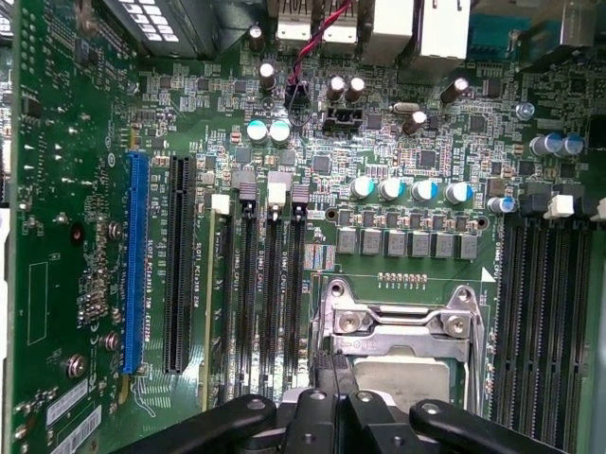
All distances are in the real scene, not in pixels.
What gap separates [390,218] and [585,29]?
0.099 metres

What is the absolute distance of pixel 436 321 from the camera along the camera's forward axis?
0.162 m

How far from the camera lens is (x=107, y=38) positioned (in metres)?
0.124

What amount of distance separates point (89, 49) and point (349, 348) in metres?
0.141

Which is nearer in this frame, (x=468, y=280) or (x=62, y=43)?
(x=62, y=43)

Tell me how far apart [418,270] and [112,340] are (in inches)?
4.94

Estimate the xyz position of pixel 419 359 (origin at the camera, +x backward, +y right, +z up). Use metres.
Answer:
(-0.158, 0.050, -0.053)

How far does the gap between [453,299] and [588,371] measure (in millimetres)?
71

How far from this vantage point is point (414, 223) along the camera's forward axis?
16.2 centimetres

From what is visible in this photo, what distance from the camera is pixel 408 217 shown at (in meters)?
0.162

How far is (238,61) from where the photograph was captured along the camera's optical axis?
0.521 feet

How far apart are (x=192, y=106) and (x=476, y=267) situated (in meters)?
0.141

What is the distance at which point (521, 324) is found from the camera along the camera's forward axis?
0.165m

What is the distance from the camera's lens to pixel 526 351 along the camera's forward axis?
163 millimetres

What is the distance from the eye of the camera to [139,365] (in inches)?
6.38

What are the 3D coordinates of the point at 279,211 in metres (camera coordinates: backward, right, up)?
(-0.149, -0.008, 0.009)

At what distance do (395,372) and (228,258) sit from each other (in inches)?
3.32

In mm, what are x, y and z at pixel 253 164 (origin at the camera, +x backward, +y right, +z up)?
(-160, -20, 30)

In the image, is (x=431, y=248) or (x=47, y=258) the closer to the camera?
(x=47, y=258)

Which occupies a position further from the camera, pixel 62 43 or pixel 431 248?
pixel 431 248

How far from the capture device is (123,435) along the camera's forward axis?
163mm
